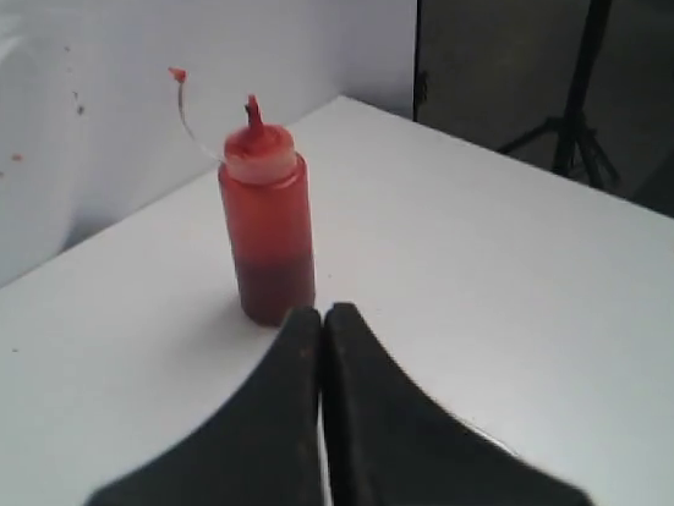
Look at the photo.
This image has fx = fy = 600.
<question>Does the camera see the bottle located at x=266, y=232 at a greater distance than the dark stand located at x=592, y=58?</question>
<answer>No</answer>
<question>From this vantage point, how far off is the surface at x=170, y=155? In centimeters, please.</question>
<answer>65.6 centimeters.</answer>
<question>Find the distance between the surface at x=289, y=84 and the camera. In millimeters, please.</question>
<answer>Maybe 751 millimeters.</answer>
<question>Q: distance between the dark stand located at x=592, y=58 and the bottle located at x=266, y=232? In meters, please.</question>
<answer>Straight line: 1.211 meters.</answer>
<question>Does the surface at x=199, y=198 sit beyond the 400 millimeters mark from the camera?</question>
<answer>Yes</answer>
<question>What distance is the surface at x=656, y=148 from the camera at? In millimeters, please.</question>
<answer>I'd say 2100 millimeters.</answer>
